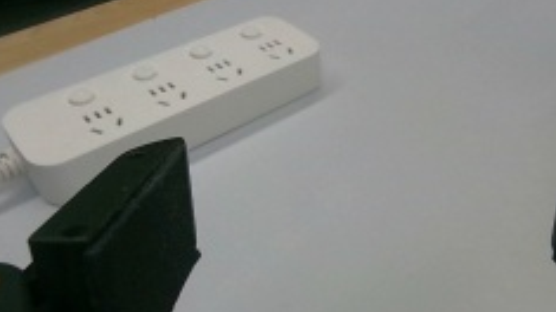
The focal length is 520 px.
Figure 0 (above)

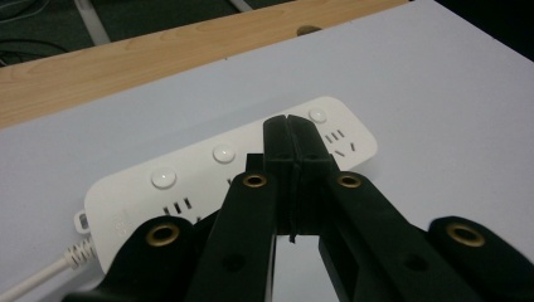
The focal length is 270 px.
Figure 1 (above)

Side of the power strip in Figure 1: left.
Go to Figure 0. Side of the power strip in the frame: left.
